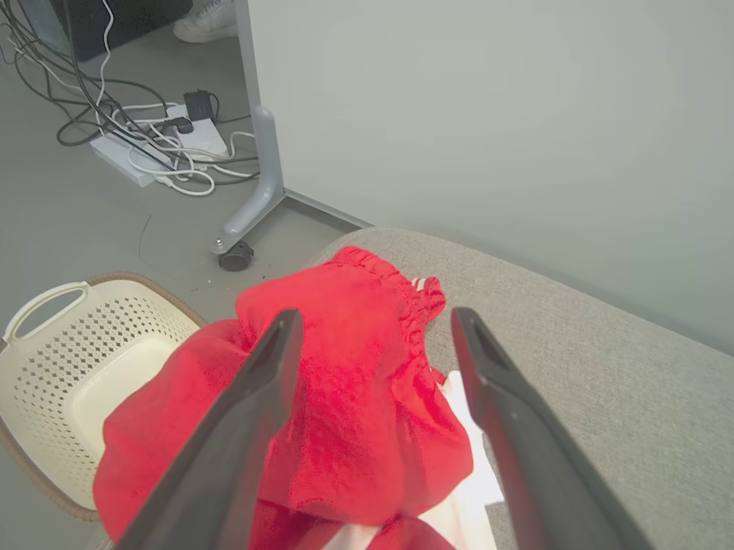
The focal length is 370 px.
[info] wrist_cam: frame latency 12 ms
<question>The caster at (237, 253) — depth?</question>
<answer>Approximately 30.1 inches.</answer>
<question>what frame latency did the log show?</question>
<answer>the log shows a frame latency of 12 ms.</answer>
<question>I'd like to know how much farther the spot at (182, 118) is than the garment at (356, 397) from where the camera is.</question>
<answer>Approximately 33.1 inches.</answer>
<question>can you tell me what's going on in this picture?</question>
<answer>a gripper's two dark fingers are over a crumpled bit of red fabric, with some white material under it, on a grey surface. there's a cream basket on the left, and a pale panel stands behind. on the floor further back there's a tangle of cables around a white power strip.</answer>
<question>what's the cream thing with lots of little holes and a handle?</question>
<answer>a plastic basket</answer>
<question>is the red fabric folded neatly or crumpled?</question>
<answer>it's crumpled up in a loose heap.</answer>
